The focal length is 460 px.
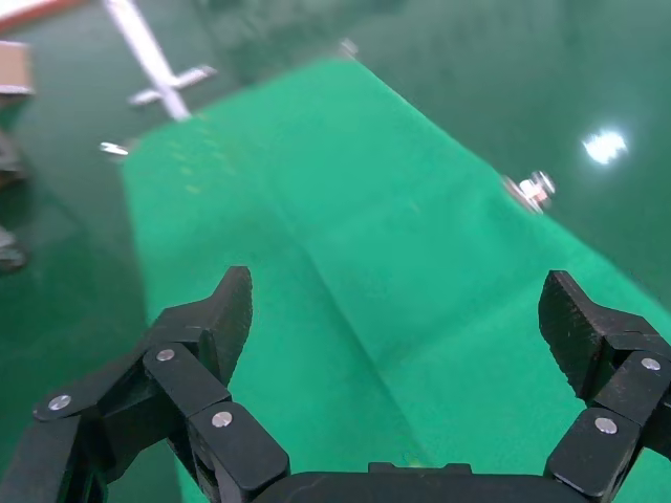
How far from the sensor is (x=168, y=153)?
3.348ft

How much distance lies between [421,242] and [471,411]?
0.813 feet

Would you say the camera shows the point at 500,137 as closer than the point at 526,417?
No

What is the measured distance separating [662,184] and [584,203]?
10.4 cm

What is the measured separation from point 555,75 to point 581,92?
7.2cm

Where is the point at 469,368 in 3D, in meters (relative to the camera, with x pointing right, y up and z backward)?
(0.156, -0.136, -0.518)

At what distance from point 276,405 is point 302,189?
37.9 centimetres

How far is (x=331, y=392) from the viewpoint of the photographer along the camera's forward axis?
55.6 centimetres

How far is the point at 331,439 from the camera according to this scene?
0.522m

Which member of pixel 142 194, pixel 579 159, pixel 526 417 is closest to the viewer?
pixel 526 417

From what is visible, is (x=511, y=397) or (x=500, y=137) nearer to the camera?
(x=511, y=397)

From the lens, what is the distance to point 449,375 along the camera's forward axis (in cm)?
52.1

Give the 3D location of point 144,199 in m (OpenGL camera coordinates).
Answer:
(-0.380, 0.104, -0.946)

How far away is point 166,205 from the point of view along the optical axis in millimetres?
908

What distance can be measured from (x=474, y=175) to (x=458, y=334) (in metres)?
0.272

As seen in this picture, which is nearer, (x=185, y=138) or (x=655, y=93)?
(x=655, y=93)

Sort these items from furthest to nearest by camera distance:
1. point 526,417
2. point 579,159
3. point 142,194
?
point 142,194
point 579,159
point 526,417

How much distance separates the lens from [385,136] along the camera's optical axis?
0.818m

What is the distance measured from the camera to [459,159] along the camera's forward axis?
0.725 meters

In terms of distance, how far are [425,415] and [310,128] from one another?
0.601 metres

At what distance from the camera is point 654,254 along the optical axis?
21.03 inches

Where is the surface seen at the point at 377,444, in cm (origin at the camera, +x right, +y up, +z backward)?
(4.8, -21.6, -50.4)

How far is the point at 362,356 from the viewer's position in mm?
572
